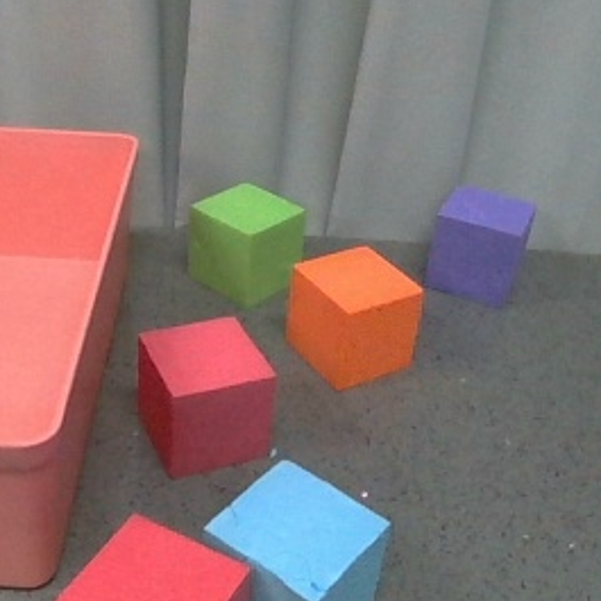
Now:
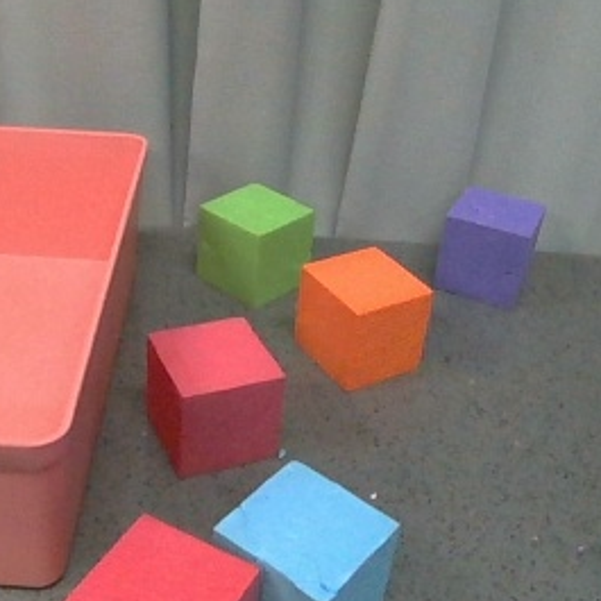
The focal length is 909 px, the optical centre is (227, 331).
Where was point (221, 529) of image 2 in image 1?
[211, 528]
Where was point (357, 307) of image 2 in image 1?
[348, 306]
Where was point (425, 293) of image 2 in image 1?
[416, 292]
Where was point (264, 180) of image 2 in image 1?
[255, 179]
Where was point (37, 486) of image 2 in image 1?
[28, 486]
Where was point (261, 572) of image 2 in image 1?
[252, 571]
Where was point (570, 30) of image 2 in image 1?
[560, 29]
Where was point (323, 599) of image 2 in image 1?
[313, 598]
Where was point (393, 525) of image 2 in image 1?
[384, 523]
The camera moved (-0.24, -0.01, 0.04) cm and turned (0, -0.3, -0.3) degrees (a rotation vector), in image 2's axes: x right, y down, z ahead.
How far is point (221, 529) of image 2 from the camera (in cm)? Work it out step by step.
Same point in image 1: (211, 528)
Lens distortion: small
Without the rotation = (211, 528) rotated by (0, 0.3, 0.3) degrees = (215, 528)
Parallax in x = 215 - 221 = -6 px, too small to triangulate
Estimated depth ≈ 39.1 cm
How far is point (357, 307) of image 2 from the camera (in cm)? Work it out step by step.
Same point in image 1: (348, 306)
Lens distortion: small
Without the rotation = (348, 306) rotated by (0, 0.3, 0.3) degrees = (353, 307)
Parallax in x = 353 - 357 = -4 px, too small to triangulate
Estimated depth ≈ 54.9 cm
